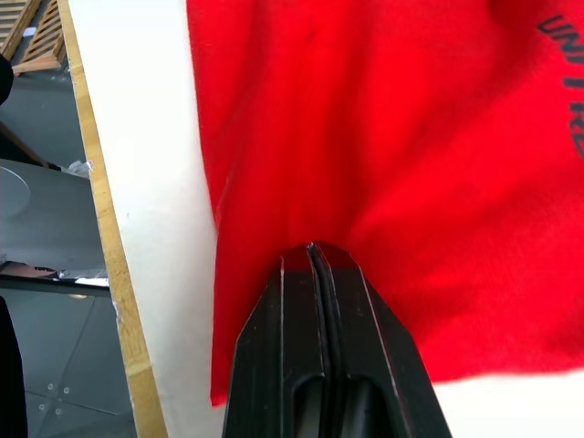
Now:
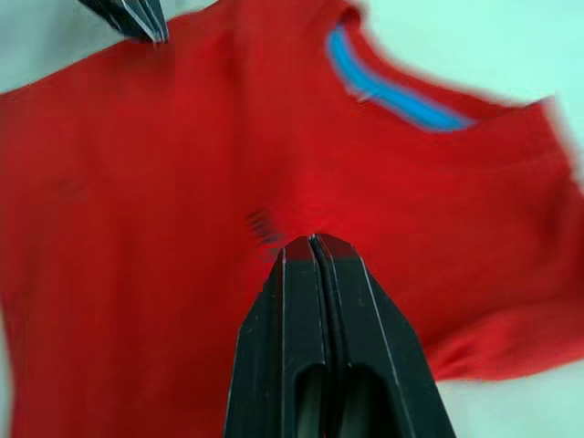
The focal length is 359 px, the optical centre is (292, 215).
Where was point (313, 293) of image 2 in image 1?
on the gripper
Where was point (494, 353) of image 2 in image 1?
out of view
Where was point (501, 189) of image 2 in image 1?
out of view
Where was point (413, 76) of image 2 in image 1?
out of view
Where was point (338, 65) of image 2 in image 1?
out of view
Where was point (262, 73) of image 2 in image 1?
out of view
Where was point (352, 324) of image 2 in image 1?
on the gripper
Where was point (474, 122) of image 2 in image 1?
out of view
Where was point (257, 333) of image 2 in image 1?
on the gripper
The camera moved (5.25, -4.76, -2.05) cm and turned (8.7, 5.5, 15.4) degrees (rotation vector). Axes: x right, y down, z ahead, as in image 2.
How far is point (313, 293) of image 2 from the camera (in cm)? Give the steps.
Same point in image 1: it moves with the camera, so can't triangulate
Depth ≈ 6.6 cm
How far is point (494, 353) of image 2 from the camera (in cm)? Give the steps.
Same point in image 1: out of view, so can't triangulate
Depth ≈ 10.7 cm
